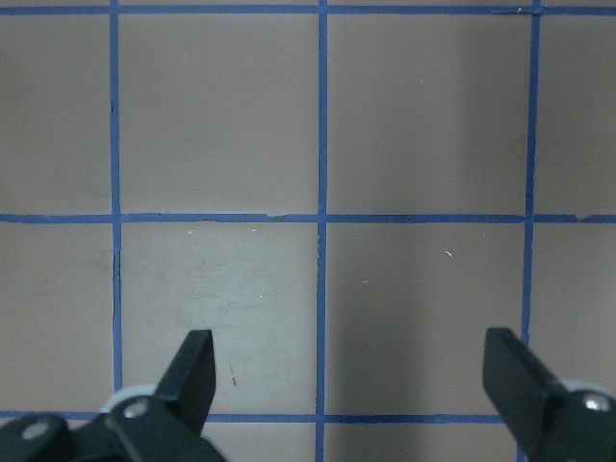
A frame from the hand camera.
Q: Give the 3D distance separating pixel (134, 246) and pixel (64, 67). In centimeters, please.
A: about 22.1 centimeters
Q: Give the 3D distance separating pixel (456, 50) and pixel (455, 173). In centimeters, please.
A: about 14.0 centimeters
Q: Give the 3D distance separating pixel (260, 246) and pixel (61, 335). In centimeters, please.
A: about 25.9 centimeters
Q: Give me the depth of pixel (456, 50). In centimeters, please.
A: about 51.2 centimeters
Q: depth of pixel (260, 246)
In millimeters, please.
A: about 525 millimeters
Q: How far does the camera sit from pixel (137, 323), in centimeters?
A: about 53.0 centimeters
